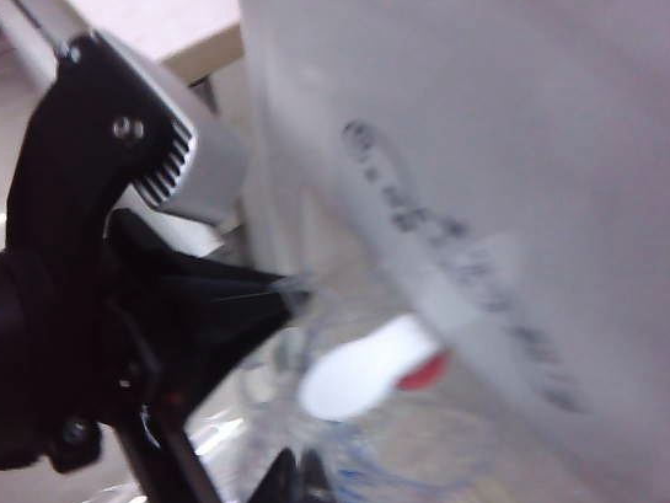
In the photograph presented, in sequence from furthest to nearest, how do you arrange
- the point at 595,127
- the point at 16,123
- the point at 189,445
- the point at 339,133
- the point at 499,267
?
the point at 16,123
the point at 189,445
the point at 339,133
the point at 499,267
the point at 595,127

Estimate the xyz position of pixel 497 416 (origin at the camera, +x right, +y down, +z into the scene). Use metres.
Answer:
(0.048, 0.048, 0.164)

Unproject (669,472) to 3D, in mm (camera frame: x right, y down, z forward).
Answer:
(67, 44, 112)

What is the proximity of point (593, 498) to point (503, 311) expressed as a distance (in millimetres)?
57

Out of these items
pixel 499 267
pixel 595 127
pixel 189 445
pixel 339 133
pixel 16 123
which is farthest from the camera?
pixel 16 123

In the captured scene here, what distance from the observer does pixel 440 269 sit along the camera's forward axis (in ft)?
0.46

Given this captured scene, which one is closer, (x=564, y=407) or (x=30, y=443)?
(x=564, y=407)

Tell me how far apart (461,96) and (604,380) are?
6.3 centimetres

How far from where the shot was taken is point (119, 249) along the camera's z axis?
21.3 cm

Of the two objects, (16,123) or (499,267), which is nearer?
(499,267)

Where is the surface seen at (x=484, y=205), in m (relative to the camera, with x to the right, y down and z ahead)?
(0.030, -0.009, 0.112)

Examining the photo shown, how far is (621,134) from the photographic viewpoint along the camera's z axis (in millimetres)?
79

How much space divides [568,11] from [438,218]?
60 millimetres

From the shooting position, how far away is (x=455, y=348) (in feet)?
0.53

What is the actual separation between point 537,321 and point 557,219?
3.0 cm

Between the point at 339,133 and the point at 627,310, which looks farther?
the point at 339,133

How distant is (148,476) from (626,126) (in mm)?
160

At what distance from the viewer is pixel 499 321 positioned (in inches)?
5.20

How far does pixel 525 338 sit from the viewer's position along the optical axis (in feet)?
0.42

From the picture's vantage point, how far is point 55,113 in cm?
15.4

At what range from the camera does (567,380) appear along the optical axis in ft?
0.40

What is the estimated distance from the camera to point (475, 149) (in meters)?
0.11

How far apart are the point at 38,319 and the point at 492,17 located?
0.476 feet
